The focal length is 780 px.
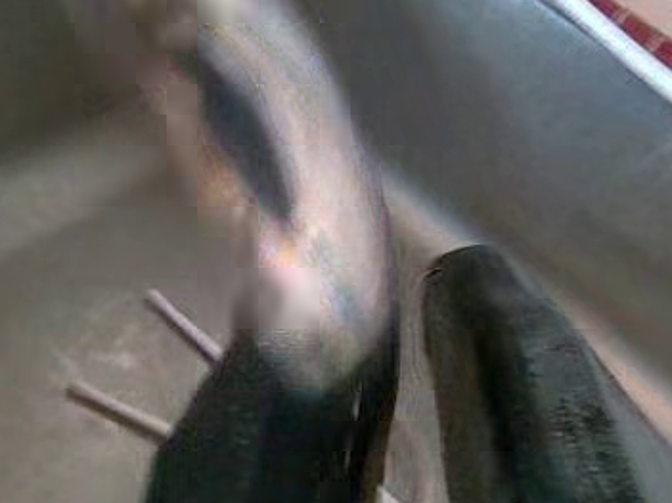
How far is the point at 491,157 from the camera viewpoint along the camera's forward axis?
1.226 ft

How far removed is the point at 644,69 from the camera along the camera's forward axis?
319 mm

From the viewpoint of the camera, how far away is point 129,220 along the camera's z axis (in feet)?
1.178

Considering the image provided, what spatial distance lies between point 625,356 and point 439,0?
0.194 meters

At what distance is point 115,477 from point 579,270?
23.1 centimetres

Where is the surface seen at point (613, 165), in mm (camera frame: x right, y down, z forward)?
(124, -39, 343)

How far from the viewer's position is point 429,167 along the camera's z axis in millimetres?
394

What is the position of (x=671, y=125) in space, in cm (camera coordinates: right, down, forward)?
(14.1, -5.3, 32.2)

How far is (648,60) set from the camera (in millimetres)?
319

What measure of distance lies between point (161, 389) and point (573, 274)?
7.98 inches

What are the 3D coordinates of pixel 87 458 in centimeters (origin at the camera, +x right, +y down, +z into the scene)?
(-9.4, 7.8, 29.0)

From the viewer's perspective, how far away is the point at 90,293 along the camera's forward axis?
0.330 meters

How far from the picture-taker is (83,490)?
0.928 ft

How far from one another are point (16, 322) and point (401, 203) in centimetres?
19.7

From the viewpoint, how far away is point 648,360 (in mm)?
375

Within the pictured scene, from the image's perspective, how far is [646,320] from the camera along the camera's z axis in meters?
0.367

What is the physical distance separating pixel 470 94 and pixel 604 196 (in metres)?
0.078
